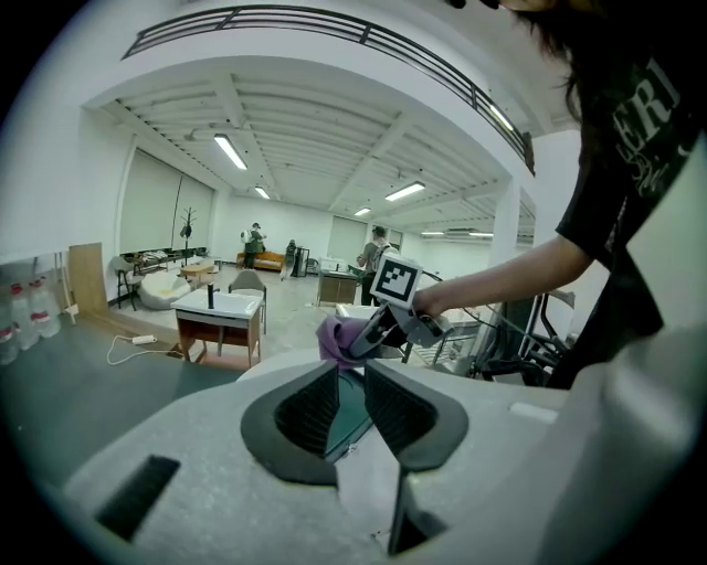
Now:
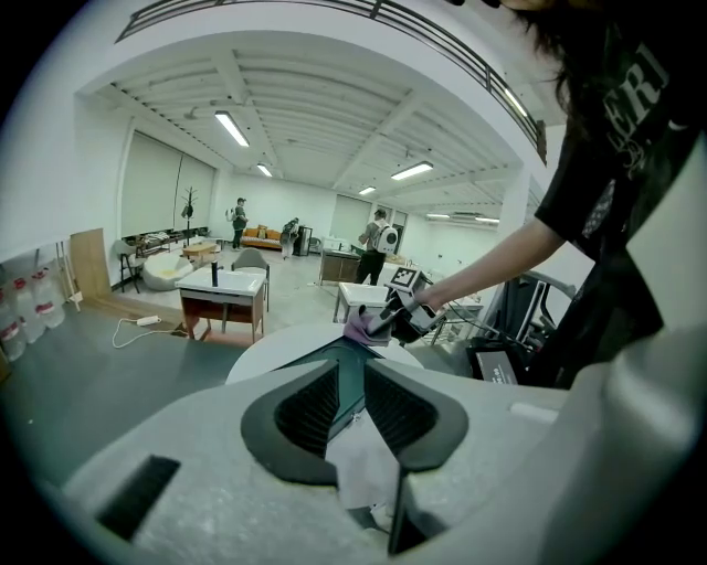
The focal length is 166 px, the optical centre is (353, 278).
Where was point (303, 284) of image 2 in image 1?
[301, 305]
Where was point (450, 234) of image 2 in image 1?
[445, 250]
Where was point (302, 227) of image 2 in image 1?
[299, 248]
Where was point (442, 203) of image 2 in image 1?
[436, 221]
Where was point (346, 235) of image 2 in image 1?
[343, 256]
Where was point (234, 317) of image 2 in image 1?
[230, 339]
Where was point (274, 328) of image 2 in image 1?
[272, 351]
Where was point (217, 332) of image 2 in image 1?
[212, 355]
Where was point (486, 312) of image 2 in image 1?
[486, 328]
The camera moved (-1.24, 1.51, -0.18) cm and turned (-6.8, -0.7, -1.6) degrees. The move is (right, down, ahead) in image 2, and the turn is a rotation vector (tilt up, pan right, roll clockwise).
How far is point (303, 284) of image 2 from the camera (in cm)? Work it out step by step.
Same point in image 1: (301, 305)
Lens distortion: small
Corrected for the turn = (301, 305) rotated by (6.8, 0.7, 1.6) degrees = (303, 284)
Disparity in x = 303 - 303 = 0 px, too small to triangulate
Estimated depth: about 333.2 cm
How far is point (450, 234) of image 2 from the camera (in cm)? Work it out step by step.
Same point in image 1: (445, 250)
Lens distortion: too large to triangulate
Estimated depth: about 451.5 cm
